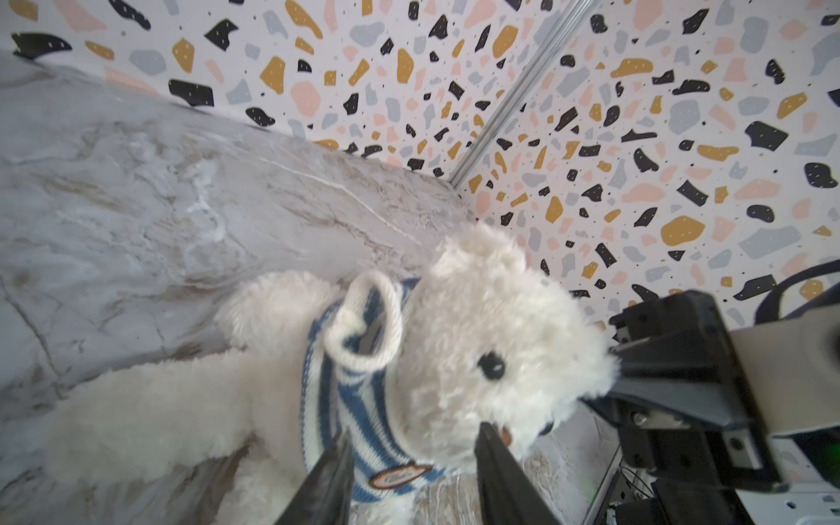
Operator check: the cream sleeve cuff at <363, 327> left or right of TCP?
Left
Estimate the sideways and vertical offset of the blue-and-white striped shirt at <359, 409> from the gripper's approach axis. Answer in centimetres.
2.7 centimetres left; 4.1 centimetres down
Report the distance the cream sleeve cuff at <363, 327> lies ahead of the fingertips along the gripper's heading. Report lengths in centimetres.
7.1 centimetres
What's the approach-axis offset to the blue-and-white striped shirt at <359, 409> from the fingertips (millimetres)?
49 millimetres
